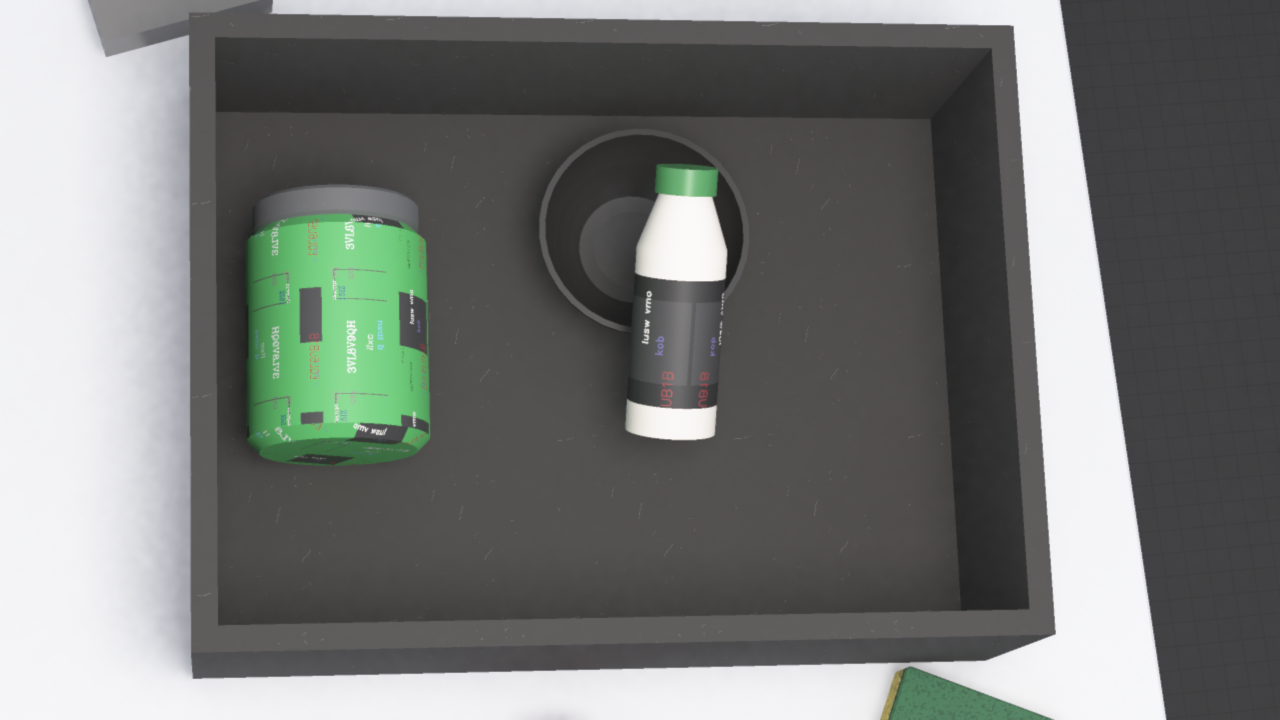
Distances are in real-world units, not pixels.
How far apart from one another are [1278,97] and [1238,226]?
12.7 cm

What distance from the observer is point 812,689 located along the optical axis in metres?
1.365

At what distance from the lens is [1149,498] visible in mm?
2282

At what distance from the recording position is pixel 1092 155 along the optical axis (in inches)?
92.12

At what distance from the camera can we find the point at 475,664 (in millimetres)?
1302

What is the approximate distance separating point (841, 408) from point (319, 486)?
0.271m

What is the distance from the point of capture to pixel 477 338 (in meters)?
1.374

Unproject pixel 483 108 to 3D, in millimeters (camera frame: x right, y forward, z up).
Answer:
(-80, 1389, 129)

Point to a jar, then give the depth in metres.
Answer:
(336, 327), 1.274 metres

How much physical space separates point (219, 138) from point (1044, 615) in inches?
18.83

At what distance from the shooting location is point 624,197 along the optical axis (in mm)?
1397

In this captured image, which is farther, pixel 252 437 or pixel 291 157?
pixel 291 157

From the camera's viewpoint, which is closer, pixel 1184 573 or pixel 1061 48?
pixel 1061 48

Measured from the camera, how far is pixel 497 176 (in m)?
1.394

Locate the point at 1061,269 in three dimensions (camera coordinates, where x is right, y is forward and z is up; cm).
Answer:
(22.4, 143.4, 4.8)

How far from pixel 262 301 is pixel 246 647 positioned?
6.98 inches

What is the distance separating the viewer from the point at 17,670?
130.7cm

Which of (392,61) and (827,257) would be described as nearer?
(392,61)
